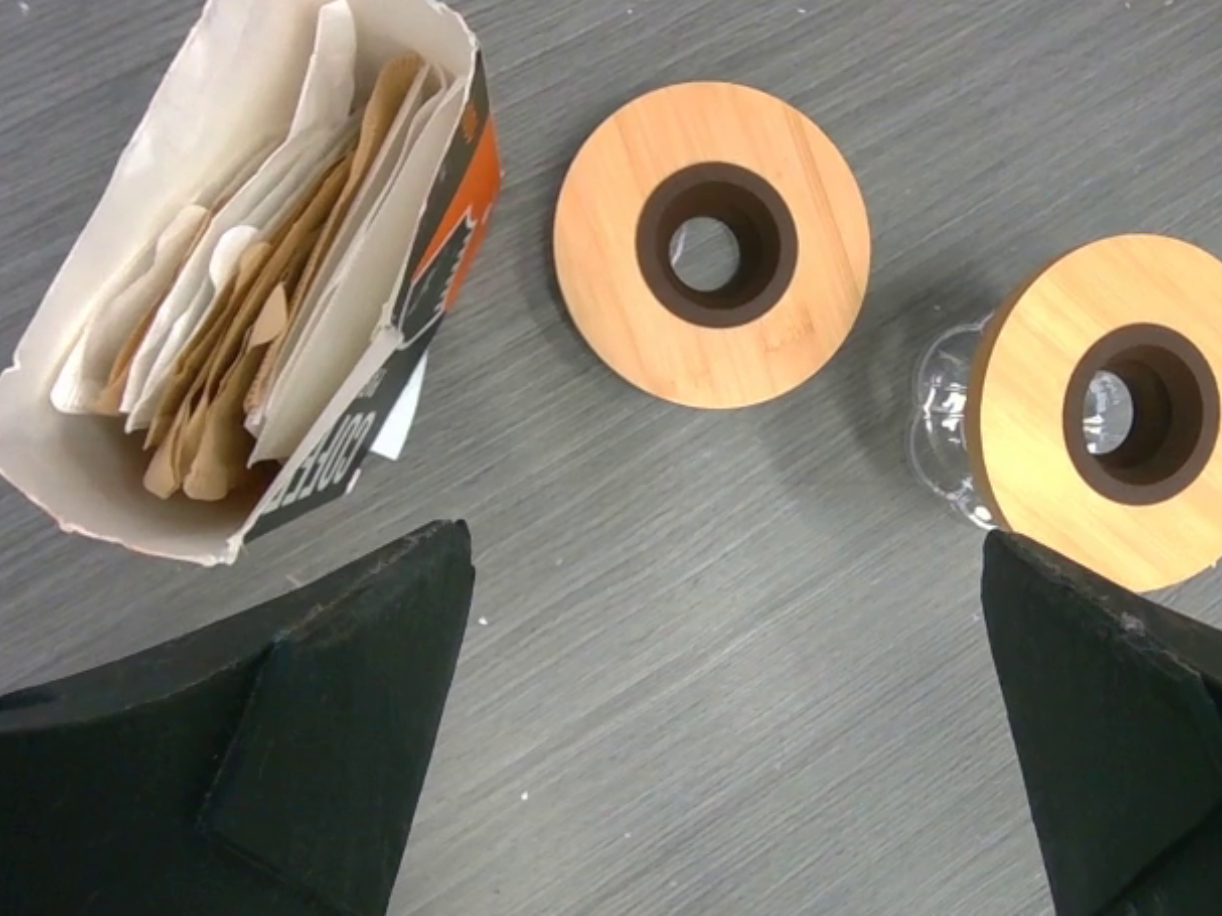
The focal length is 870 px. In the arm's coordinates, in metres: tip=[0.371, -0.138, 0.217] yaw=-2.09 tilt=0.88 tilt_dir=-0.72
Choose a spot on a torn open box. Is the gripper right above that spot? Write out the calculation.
Torn open box: pixel (87, 464)
Going straight down, the gripper lands at: (615, 476)
Gap right in the picture: about -0.133 m
Gap up in the picture: about 0.011 m
Picture right, in the arm's axes = (cos(yaw), sin(yaw)) = (cos(-2.09), sin(-2.09)) = (-0.496, -0.868)
Picture up, in the arm's axes = (-sin(yaw), cos(yaw)) = (0.868, -0.496)
Move = gap right * picture right + gap up * picture up = -0.133 * (-0.496, -0.868) + 0.011 * (0.868, -0.496) = (0.076, 0.110) m
Goal = tip + move = (0.371, -0.138) + (0.076, 0.110) = (0.447, -0.028) m
Distance to move = sqrt(0.076^2 + 0.110^2) = 0.134 m
Lined up (within 0.02 m)? 0.134 >= 0.02, so no
